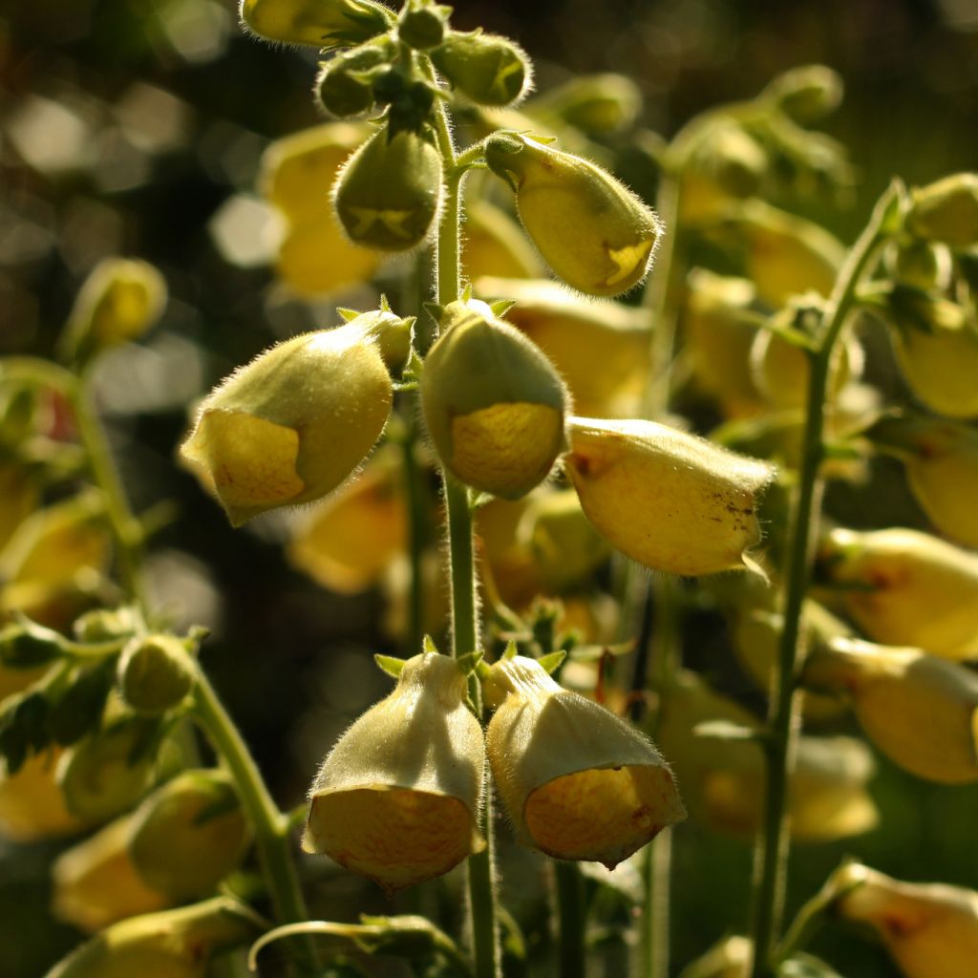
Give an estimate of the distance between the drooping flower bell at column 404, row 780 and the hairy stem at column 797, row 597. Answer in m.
0.128 m
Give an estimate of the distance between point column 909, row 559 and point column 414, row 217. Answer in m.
0.172 m
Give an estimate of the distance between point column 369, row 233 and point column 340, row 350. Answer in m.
0.020 m
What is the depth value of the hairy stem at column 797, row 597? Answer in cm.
44.4 cm
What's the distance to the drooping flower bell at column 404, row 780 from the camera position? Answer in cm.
34.2 cm
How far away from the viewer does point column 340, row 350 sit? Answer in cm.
36.2 cm
